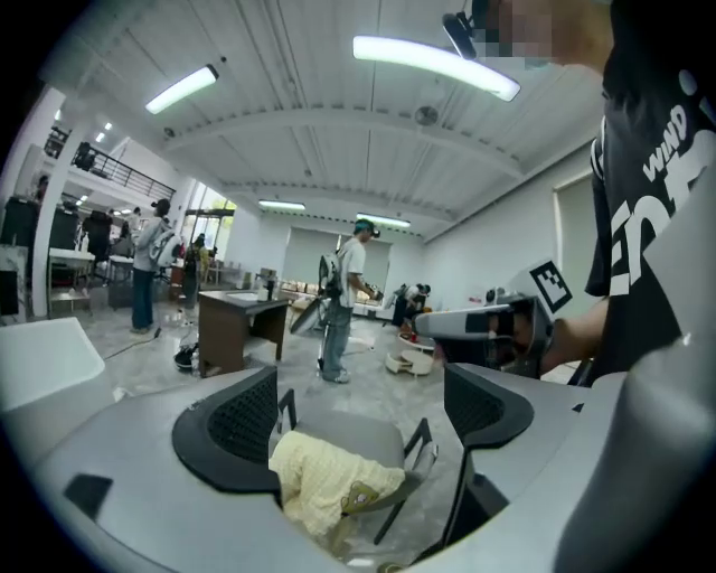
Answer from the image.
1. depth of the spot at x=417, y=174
2.33 metres
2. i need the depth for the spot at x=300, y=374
1.61 metres
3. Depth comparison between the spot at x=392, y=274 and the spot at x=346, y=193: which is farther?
The spot at x=392, y=274
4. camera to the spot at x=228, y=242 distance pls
4.28 metres
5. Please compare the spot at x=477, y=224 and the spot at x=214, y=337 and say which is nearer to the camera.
The spot at x=214, y=337
